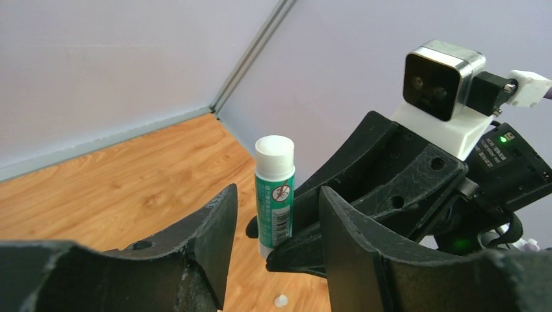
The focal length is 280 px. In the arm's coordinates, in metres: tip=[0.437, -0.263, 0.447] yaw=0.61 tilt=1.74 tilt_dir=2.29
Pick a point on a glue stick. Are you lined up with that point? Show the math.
Glue stick: at (275, 168)
Where the gripper would land, going straight down: (254, 216)
Offset right in the picture ≈ -0.015 m (as if seen from straight overhead; perspective puts the point's pixel right of the landing spot)
Offset up in the picture ≈ -0.010 m (as if seen from straight overhead; perspective puts the point's pixel above the landing spot)
Picture right, in the arm's axes = (cos(yaw), sin(yaw)) = (cos(0.61), sin(0.61)) = (0.820, 0.573)
Picture up, in the arm's axes = (-sin(yaw), cos(yaw)) = (-0.573, 0.820)
Move = offset right × picture right + offset up × picture up = -0.015 × (0.820, 0.573) + (-0.010) × (-0.573, 0.820) = (-0.007, -0.017) m
Goal = tip + move = (0.437, -0.263) + (-0.007, -0.017) = (0.430, -0.280) m
Distance to move = √((-0.007)² + (-0.017)²) = 0.018 m
Lined up (within 0.02 m)? 0.018 < 0.02, so yes
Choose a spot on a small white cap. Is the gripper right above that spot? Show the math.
Small white cap: at (275, 146)
Where the gripper would land, going straight down: (254, 216)
Offset right in the picture ≈ -0.019 m (as if seen from straight overhead; perspective puts the point's pixel right of the landing spot)
Offset up in the picture ≈ -0.004 m
Picture right, in the arm's axes = (cos(yaw), sin(yaw)) = (cos(0.61), sin(0.61)) = (0.820, 0.573)
Picture up, in the arm's axes = (-sin(yaw), cos(yaw)) = (-0.573, 0.820)
Move = offset right × picture right + offset up × picture up = -0.019 × (0.820, 0.573) + (-0.004) × (-0.573, 0.820) = (-0.013, -0.014) m
Goal = tip + move = (0.437, -0.263) + (-0.013, -0.014) = (0.424, -0.277) m
Distance to move = √((-0.013)² + (-0.014)²) = 0.019 m
Lined up (within 0.02 m)? 0.019 < 0.02, so yes
